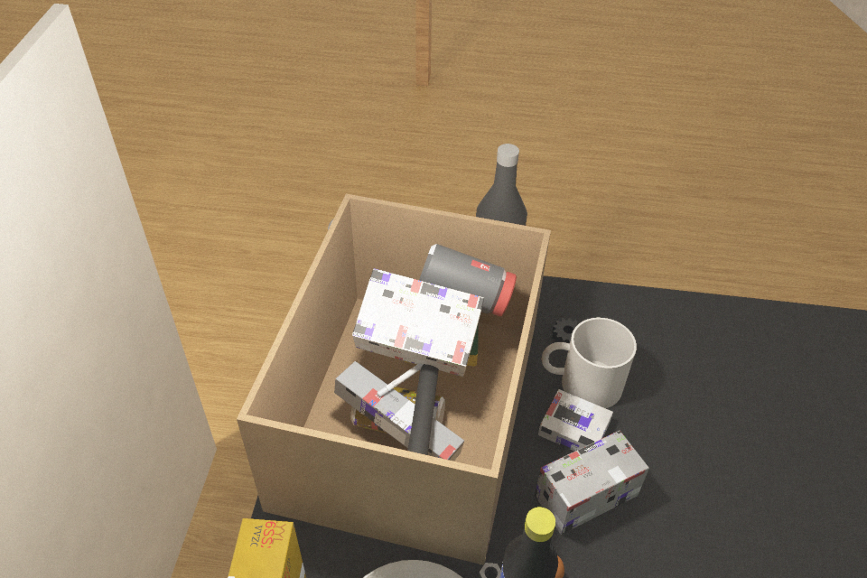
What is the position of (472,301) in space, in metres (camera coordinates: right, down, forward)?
(0.052, 0.016, 1.087)

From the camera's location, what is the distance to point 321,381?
3.988 ft

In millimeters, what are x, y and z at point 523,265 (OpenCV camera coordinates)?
(131, -35, 1192)

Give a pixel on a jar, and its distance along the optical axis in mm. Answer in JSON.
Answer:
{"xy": [470, 277], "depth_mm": 1112}

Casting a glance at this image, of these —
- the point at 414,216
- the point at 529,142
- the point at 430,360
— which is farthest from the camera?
the point at 529,142

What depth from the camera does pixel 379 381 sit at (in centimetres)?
110.7

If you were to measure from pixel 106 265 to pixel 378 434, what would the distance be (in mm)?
541

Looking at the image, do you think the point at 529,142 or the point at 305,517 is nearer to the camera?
the point at 305,517

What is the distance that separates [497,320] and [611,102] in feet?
6.373

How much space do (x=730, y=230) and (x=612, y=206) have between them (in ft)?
1.206

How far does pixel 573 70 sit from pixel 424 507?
2.498m

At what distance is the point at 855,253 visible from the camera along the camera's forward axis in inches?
98.09

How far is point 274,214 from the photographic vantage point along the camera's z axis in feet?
8.406

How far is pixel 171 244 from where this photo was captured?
2465 mm

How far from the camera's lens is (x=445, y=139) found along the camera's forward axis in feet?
9.307

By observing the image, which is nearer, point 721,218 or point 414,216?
point 414,216

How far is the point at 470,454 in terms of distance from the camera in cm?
114.5

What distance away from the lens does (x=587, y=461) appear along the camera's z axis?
1.060m
